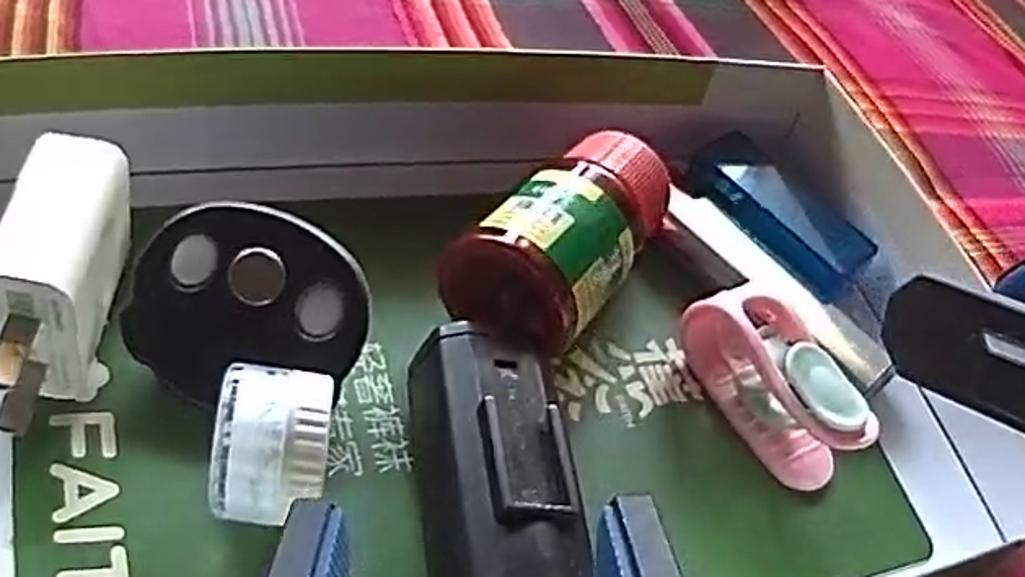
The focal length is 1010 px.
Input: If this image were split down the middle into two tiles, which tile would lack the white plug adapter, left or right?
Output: Right
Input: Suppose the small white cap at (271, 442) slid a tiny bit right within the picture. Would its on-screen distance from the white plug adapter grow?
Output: Yes
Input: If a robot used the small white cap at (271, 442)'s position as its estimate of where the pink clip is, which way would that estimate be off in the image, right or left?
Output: Left
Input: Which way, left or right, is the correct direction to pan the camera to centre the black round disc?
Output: Left
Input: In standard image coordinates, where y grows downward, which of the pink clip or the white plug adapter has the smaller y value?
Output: The white plug adapter
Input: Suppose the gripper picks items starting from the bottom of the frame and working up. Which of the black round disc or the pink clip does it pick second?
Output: The black round disc
